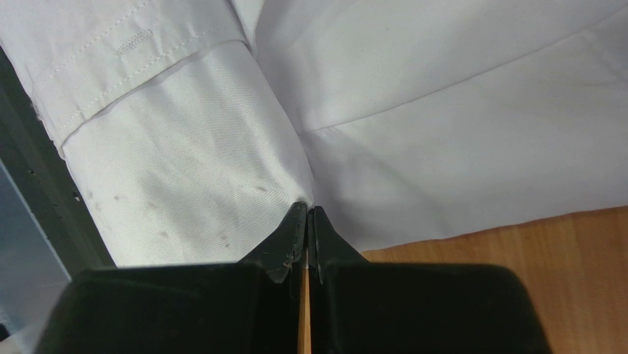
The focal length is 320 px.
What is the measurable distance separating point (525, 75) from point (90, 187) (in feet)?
0.784

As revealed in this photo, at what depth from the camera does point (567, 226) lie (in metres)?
0.117

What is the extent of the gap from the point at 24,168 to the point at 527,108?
40.2 cm

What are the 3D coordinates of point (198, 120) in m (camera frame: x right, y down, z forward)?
(-0.057, -0.029, 0.162)

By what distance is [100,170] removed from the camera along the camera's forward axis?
0.194 meters

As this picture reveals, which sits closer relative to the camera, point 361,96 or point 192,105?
point 361,96

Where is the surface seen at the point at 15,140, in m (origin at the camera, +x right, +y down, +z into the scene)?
(-0.274, -0.033, 0.291)

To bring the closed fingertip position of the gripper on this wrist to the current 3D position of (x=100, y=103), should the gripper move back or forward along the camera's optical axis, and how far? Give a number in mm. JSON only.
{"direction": "forward", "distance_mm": 35}

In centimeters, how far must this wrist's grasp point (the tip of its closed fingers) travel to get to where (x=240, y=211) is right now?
3.9

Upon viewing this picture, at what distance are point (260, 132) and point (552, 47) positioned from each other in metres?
0.116

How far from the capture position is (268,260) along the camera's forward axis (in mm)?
83

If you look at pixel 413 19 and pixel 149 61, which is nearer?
pixel 413 19

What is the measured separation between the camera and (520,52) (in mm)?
106

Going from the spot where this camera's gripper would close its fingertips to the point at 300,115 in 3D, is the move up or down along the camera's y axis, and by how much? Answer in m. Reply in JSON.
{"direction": "up", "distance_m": 0.046}

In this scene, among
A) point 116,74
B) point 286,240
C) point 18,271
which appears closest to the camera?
point 286,240

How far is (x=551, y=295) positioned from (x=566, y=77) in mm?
86

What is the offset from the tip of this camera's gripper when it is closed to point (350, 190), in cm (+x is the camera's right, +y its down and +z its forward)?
(2.0, -1.0, 0.1)

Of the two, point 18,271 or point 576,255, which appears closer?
point 576,255

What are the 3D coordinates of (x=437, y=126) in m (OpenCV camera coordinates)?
(0.051, -0.020, 0.126)

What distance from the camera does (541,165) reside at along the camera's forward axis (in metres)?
0.114

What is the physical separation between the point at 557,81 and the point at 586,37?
0.014 m

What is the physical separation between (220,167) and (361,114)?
0.077 m

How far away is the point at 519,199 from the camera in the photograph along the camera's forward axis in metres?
0.121

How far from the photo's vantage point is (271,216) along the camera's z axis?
0.519ft

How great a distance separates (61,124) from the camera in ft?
0.657

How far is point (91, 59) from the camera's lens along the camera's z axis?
184mm

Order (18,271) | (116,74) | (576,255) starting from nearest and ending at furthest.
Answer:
(576,255)
(116,74)
(18,271)
